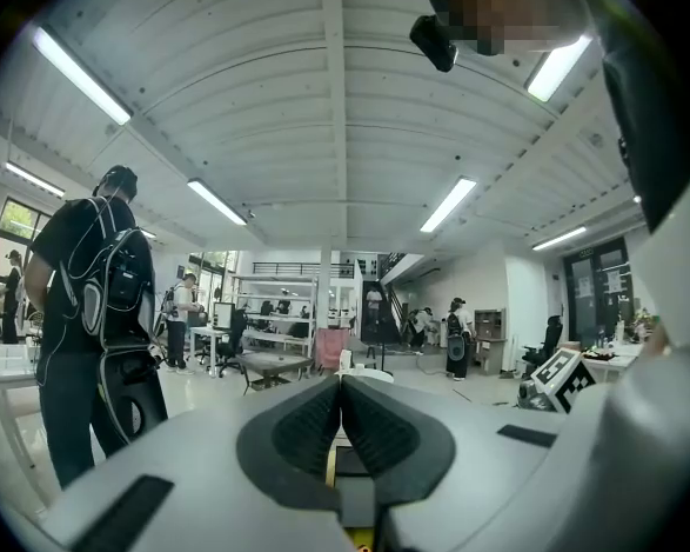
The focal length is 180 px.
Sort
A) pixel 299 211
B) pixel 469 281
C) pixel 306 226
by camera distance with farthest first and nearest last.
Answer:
pixel 469 281 → pixel 306 226 → pixel 299 211

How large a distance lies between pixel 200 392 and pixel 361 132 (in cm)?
370.3

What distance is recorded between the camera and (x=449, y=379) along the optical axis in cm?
281.8

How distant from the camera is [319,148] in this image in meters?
1.781

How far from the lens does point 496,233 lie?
318.1cm

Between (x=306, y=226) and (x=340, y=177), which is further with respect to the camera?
(x=306, y=226)

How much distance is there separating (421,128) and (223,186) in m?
2.689

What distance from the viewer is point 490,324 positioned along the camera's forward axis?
3.256 meters

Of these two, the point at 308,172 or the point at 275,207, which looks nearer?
the point at 308,172

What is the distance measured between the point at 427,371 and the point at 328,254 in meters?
3.403

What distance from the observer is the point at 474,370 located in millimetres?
3171

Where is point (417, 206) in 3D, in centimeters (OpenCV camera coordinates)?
(115.1, -110.7, 264.5)

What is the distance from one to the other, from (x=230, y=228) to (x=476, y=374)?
6185 mm

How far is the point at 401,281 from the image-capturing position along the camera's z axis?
5818 mm

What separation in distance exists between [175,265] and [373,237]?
6.096 meters

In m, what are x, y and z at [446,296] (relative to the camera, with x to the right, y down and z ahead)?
(3.055, 0.574, 4.973)

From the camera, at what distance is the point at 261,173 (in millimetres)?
2095

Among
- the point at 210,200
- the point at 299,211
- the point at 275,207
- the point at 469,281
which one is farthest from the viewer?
the point at 469,281

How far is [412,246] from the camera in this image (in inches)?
161.08

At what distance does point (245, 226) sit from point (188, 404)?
312.3cm

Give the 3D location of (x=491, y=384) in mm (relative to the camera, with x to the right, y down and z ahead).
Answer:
(2583, 1835, 2276)

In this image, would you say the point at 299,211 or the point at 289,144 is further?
the point at 299,211

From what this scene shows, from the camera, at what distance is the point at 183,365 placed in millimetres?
2320
